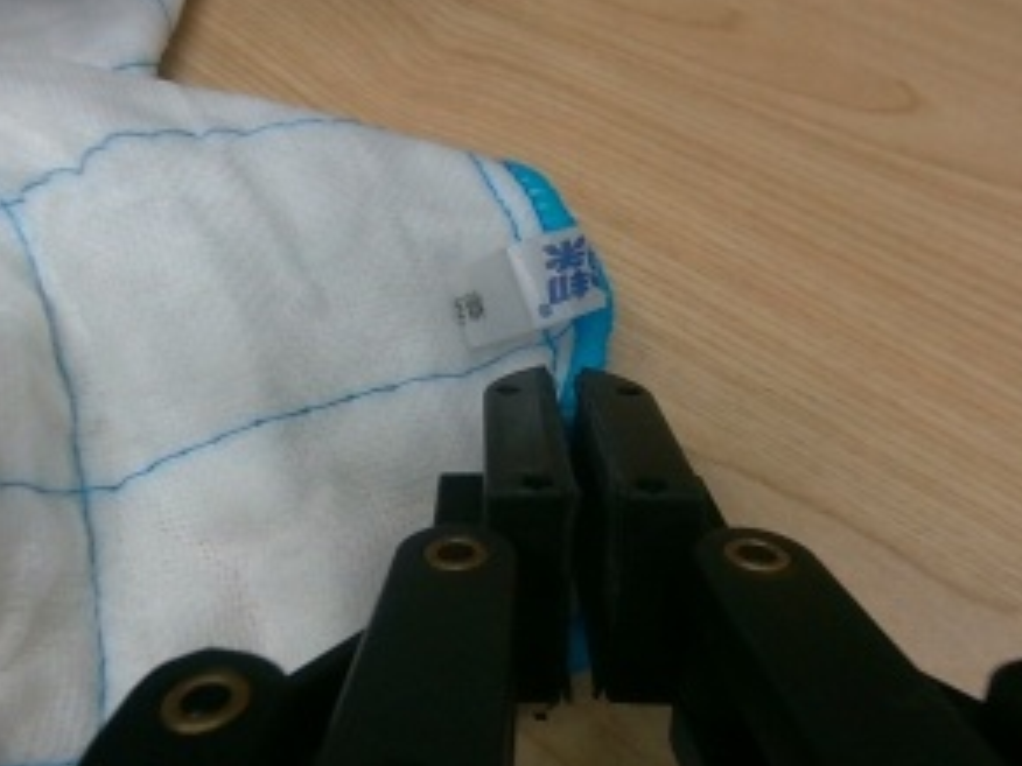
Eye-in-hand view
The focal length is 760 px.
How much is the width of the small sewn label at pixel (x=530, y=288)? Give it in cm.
1.2
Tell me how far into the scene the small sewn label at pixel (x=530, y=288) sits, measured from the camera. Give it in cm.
10.7
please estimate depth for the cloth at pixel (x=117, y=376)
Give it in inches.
4.7
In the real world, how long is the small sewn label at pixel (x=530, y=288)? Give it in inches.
0.9
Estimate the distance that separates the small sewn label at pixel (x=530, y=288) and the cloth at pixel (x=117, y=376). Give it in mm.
67
